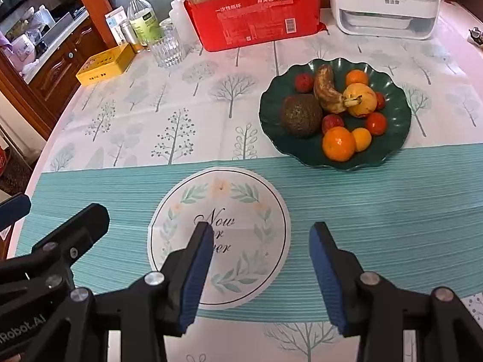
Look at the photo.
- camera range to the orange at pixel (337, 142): 33 centimeters
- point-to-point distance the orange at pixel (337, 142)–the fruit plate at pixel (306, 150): 5 centimeters
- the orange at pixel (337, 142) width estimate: 4 centimeters
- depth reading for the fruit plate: 36 centimeters
